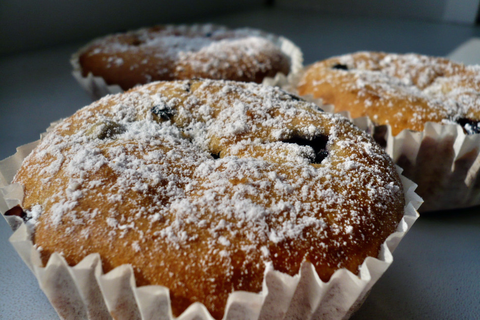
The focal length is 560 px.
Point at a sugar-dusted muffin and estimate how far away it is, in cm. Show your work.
Pixel: (210, 189)
Edge pixels: (16, 180), (404, 195)
Size in the image = √((404 − 16)² + (195 − 180)²) = 388 px
True size ≈ 7.0 cm
Depth = focal length × true size / size in the image = 560 × 7.0 / 388 = 10.1 cm
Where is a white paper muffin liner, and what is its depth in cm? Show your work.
Pixel: (104, 89)
Edge pixels: (76, 77), (300, 51)
Size in the image = √((300 − 76)² + (77 − 51)²) = 226 px
True size ≈ 6.9 cm
Depth = focal length × true size / size in the image = 560 × 6.9 / 226 = 17.1 cm
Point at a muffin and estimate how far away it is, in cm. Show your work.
Pixel: (183, 56)
Edge pixels: (72, 62), (298, 50)
Size in the image = √((298 − 72)² + (62 − 50)²) = 226 px
True size ≈ 6.7 cm
Depth = focal length × true size / size in the image = 560 × 6.7 / 226 = 16.6 cm
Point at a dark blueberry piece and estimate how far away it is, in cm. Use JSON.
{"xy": [314, 144], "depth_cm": 11.2}
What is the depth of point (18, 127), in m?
0.15
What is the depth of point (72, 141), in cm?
10.9
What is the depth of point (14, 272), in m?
0.12
